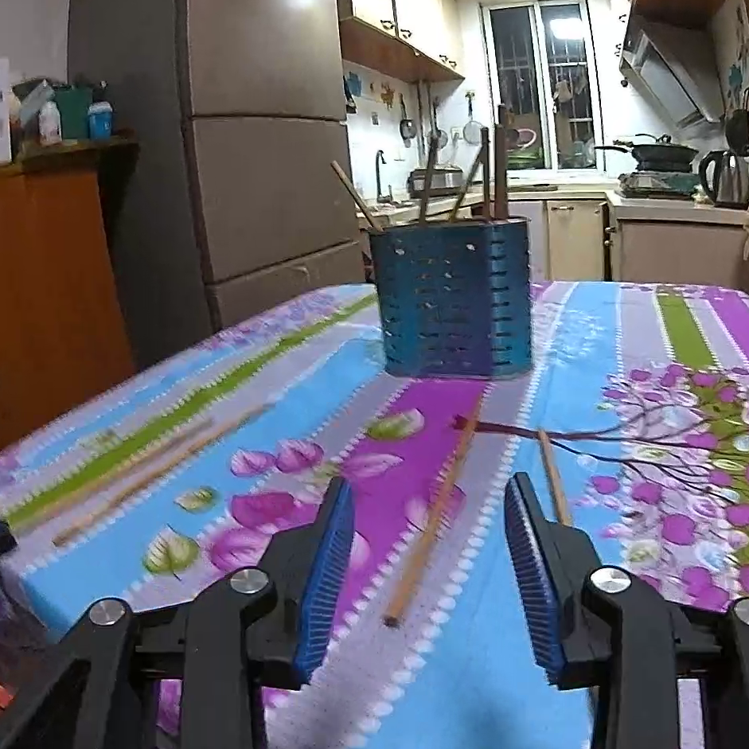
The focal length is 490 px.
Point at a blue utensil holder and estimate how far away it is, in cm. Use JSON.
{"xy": [452, 285], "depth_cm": 42.2}
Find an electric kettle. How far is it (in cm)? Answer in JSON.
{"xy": [727, 184], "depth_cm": 139.1}
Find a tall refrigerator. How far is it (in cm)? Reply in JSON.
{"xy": [209, 26], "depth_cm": 76.7}
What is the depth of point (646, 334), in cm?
50.4
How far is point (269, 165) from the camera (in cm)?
100.4
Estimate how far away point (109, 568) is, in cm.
22.6
